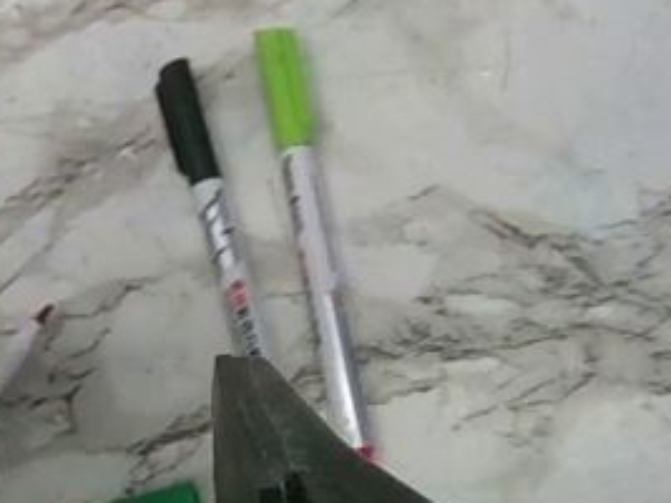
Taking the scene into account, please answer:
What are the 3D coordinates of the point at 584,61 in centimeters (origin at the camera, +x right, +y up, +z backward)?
(7.3, 5.7, -34.6)

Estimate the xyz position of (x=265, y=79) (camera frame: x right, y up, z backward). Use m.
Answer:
(-0.023, 0.054, -0.346)

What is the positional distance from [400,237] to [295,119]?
0.05 meters

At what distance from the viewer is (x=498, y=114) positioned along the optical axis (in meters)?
0.34

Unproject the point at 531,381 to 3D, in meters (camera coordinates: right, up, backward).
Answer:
(0.055, -0.037, -0.328)

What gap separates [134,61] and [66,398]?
11.4 cm

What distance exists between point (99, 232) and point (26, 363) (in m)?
0.05

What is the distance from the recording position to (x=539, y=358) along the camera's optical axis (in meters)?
0.33

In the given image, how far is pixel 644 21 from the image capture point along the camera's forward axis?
34.6 cm

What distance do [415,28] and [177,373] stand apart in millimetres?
132

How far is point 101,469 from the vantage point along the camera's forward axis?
0.33m

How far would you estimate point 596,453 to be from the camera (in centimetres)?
32.3

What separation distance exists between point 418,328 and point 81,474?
0.11 metres

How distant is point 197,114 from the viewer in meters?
0.34

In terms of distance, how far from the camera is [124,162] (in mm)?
353

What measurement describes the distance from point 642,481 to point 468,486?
4.7cm

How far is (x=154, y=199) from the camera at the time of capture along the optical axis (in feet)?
1.15

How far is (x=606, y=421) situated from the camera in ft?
1.06
